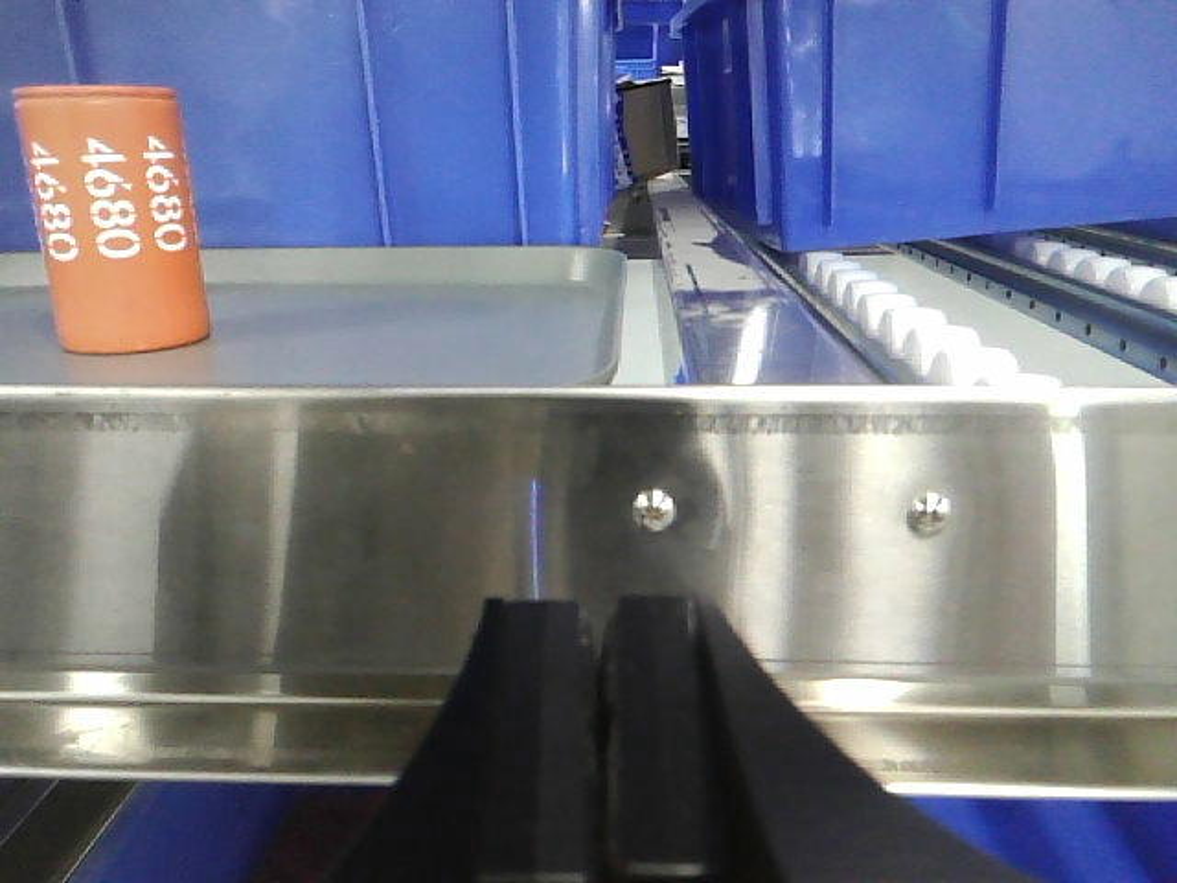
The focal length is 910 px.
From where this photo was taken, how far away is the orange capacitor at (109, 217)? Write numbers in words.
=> Twenty-eight centimetres
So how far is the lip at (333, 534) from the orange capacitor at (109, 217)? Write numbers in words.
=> Fifteen centimetres
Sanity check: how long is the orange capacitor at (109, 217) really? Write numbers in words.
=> Eight centimetres
